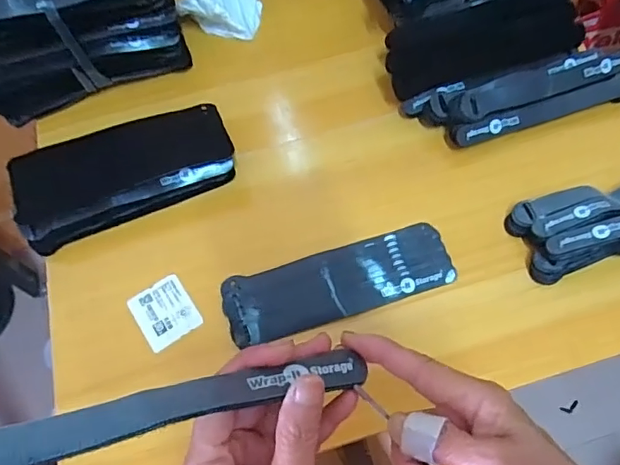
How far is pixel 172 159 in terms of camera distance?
1.684ft

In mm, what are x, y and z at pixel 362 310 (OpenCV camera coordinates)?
(50, 72, 464)

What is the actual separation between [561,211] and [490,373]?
0.15m

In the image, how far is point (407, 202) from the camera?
1.688 ft

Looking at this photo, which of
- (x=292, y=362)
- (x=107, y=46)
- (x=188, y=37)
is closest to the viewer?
(x=292, y=362)

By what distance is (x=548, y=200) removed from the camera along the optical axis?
0.45m

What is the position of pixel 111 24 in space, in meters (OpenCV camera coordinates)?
(-0.191, -0.201, 0.533)

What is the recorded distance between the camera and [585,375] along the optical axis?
33.68 inches

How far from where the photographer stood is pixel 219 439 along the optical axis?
0.769ft

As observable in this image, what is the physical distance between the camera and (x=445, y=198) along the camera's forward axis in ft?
1.66

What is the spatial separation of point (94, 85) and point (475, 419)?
516 millimetres

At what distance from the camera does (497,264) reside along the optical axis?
0.47 m

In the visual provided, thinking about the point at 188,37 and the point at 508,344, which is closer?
the point at 508,344

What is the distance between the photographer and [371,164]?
53.5 cm

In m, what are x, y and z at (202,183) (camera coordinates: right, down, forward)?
(-0.102, -0.046, 0.513)

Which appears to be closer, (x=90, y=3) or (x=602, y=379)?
(x=90, y=3)

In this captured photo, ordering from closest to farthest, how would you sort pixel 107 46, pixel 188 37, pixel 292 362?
pixel 292 362 → pixel 107 46 → pixel 188 37

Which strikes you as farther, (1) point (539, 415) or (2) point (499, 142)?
(1) point (539, 415)

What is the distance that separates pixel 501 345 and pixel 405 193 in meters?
0.17

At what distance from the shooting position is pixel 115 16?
528mm

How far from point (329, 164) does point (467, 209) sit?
149 millimetres

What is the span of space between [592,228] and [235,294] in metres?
0.31

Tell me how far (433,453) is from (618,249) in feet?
1.00
